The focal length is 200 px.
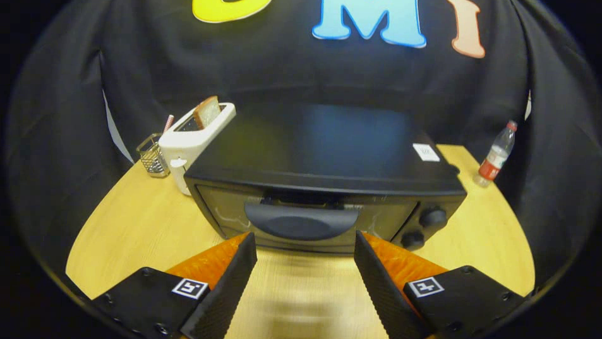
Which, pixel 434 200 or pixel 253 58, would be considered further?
pixel 253 58

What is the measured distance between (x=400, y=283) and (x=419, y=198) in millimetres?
129

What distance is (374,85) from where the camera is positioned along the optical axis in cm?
57.4

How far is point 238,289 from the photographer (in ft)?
0.315

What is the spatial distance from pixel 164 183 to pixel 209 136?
23.1cm

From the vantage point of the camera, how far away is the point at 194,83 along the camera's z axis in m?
0.569

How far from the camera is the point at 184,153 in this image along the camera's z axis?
1.051 feet

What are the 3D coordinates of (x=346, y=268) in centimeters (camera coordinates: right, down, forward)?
(6.9, 18.1, 27.9)

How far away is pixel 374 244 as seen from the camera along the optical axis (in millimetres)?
123

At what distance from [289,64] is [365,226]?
1.834 feet

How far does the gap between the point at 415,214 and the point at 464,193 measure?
0.065 meters

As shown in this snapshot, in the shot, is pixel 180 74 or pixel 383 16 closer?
pixel 383 16

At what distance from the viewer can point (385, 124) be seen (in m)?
0.295

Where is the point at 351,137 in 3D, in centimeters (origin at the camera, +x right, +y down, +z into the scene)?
(6.7, -4.8, 26.0)

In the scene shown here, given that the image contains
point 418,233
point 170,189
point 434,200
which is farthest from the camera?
point 170,189

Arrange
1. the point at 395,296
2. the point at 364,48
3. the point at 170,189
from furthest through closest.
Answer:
the point at 364,48, the point at 170,189, the point at 395,296

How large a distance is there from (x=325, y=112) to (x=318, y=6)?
17.74 inches

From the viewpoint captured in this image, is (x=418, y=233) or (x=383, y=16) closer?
(x=418, y=233)

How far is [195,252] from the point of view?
0.287 m

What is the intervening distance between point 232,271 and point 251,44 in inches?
25.69

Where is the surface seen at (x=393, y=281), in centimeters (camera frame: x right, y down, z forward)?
(4.4, 6.5, 7.7)

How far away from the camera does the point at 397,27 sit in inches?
16.90

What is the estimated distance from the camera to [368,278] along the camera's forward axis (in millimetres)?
106
